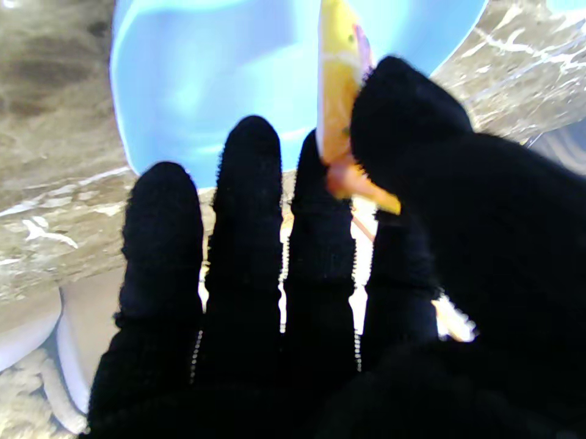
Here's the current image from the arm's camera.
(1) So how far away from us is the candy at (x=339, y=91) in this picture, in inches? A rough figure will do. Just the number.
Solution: 4
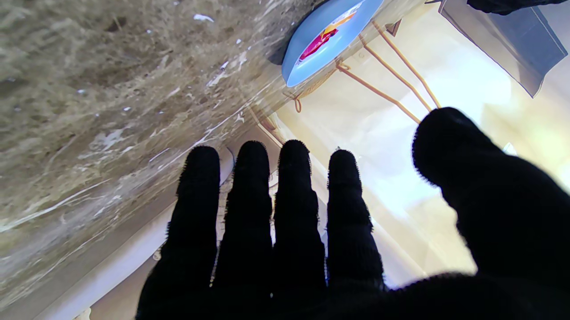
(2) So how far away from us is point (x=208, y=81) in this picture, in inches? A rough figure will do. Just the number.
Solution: 8
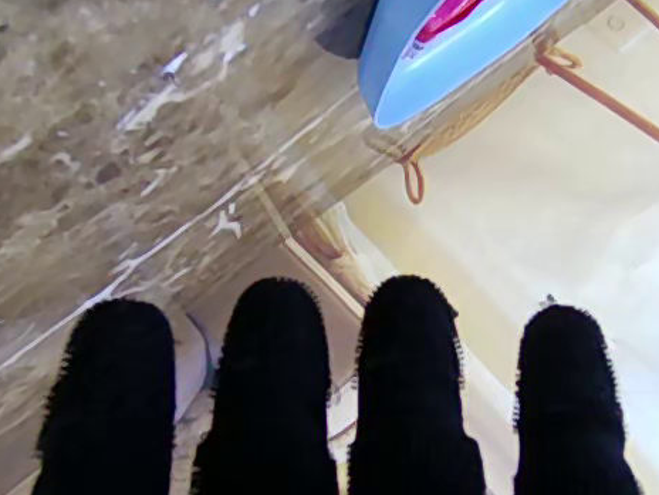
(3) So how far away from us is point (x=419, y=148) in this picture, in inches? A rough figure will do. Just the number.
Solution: 23
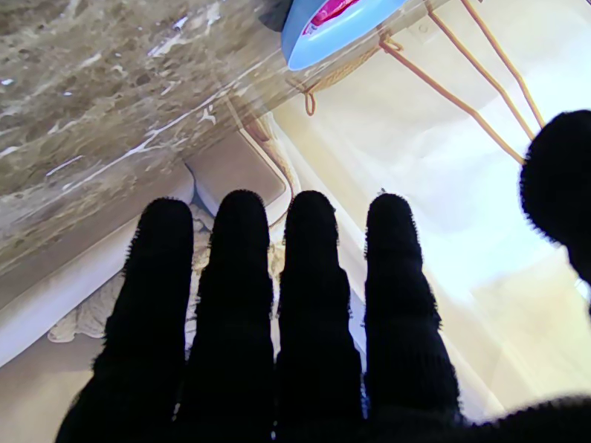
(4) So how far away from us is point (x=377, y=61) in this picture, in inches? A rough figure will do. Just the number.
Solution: 23
